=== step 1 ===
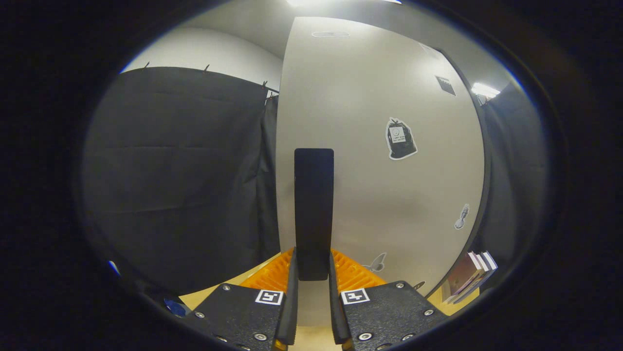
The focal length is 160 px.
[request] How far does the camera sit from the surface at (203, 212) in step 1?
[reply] 628 mm.
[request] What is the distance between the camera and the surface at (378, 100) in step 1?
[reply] 148 mm.
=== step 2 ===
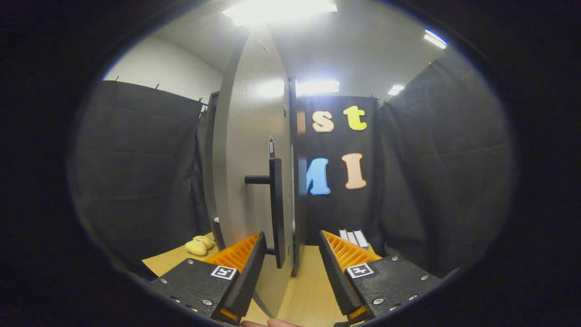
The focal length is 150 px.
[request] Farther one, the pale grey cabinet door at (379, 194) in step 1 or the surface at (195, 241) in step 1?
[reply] The surface at (195, 241) in step 1.
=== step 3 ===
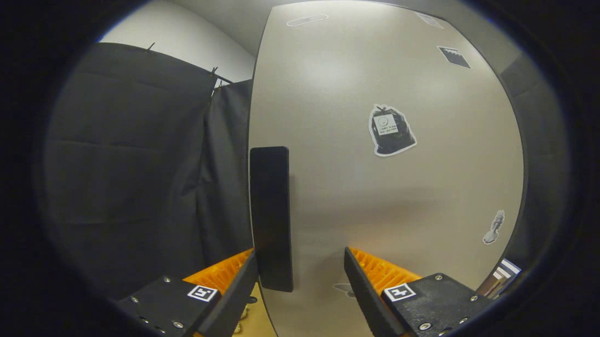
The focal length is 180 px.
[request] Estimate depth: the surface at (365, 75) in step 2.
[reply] 1850 mm.
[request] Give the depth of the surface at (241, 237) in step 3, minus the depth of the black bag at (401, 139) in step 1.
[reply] 631 mm.
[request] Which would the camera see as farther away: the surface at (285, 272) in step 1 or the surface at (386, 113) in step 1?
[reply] The surface at (386, 113) in step 1.
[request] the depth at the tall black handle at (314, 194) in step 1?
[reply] 116 mm.
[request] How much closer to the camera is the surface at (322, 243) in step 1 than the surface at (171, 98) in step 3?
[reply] 615 mm.
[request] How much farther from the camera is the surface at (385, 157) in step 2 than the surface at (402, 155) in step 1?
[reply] 821 mm.
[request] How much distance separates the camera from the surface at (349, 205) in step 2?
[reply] 1037 mm.
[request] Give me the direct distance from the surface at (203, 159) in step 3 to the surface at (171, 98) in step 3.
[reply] 464 mm.
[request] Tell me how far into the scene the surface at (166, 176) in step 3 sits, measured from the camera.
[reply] 700 mm.
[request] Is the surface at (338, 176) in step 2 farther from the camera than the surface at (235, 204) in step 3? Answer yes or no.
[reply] Yes.
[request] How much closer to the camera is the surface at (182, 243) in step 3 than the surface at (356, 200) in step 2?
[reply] 355 mm.
